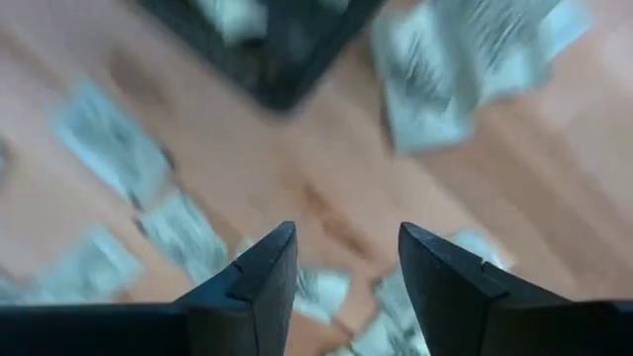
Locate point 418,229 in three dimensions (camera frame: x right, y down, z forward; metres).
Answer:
(0.030, 0.016, 0.099)

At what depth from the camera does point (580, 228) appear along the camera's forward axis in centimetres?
15.9

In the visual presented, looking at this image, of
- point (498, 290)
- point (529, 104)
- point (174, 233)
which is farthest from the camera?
point (174, 233)

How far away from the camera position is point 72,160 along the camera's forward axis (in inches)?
6.64

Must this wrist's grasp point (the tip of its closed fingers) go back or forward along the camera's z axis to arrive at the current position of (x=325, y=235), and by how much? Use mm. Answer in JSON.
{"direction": "forward", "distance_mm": 60}

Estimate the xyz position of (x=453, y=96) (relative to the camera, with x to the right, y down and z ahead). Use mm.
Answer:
(60, -37, 145)

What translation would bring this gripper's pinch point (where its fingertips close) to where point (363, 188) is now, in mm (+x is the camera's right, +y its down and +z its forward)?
(10, -14, 53)

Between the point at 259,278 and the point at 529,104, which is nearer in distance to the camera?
the point at 259,278

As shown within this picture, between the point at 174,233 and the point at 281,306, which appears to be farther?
the point at 174,233

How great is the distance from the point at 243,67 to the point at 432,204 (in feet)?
0.368

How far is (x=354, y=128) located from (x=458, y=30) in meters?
0.061

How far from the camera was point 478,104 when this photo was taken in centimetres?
14.6

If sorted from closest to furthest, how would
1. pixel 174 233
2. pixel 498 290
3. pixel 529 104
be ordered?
1. pixel 498 290
2. pixel 529 104
3. pixel 174 233

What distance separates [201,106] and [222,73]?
1.9cm

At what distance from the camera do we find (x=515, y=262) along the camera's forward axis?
165 mm

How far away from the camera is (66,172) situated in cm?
17.0

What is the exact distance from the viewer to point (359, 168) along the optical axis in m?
0.160

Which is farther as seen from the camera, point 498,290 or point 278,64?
point 278,64

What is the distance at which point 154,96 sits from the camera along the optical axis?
15.9 centimetres

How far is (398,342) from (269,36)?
17.2 centimetres

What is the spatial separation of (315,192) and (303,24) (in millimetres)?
79

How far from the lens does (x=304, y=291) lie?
17.2 centimetres

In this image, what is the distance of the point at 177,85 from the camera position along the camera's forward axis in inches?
6.19

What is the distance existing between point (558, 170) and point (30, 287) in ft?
0.963

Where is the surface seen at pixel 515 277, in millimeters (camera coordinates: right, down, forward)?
(42, 21, 69)

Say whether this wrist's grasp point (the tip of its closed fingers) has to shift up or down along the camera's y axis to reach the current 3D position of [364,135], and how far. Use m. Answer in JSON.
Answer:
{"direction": "up", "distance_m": 0.039}

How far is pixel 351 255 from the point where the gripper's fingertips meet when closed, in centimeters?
6.5
